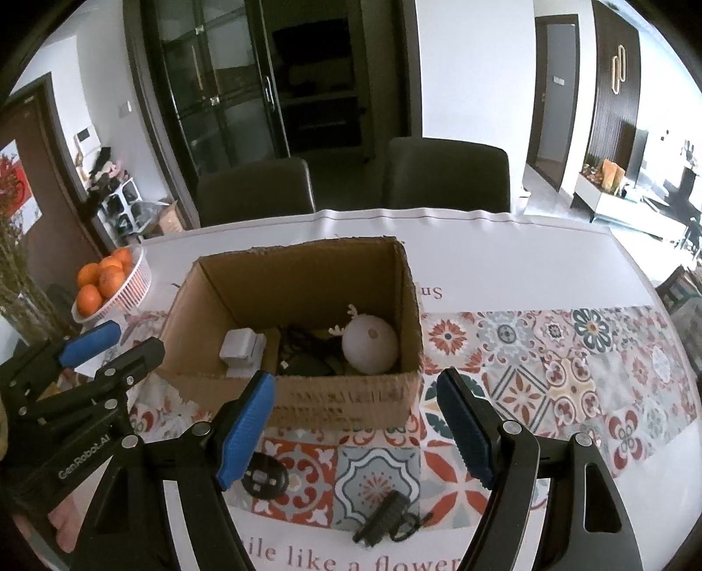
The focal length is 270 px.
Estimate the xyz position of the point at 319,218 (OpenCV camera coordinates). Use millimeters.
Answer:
(-70, -152, 597)

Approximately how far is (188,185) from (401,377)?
1.93m

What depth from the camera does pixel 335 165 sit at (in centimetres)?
195.7

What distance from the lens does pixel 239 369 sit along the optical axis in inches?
12.32

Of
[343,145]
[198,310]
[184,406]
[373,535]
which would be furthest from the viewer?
[343,145]

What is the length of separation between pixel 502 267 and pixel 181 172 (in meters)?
1.88

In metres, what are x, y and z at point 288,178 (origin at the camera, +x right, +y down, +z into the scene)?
(-0.154, -0.267, 0.624)

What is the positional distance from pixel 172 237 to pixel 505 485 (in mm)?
861

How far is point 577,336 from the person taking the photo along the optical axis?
310 mm

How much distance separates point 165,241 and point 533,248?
945 millimetres

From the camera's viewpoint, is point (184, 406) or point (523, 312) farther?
point (523, 312)

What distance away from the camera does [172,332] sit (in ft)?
0.74

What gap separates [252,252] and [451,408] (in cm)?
24.7

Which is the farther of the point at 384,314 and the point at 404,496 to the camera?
the point at 384,314

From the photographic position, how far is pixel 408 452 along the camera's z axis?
25.0cm

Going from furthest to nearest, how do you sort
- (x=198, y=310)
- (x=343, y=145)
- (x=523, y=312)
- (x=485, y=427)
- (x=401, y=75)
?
1. (x=343, y=145)
2. (x=401, y=75)
3. (x=523, y=312)
4. (x=198, y=310)
5. (x=485, y=427)

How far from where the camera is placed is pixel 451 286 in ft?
1.36

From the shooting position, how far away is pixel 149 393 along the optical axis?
0.32 meters

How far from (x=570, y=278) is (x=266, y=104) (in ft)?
4.94

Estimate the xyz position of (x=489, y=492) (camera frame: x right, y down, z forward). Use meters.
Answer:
(0.150, 0.220, 0.198)

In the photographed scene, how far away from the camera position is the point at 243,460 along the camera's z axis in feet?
0.23

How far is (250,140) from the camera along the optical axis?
134.0 cm

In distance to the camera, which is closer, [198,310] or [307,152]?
[198,310]
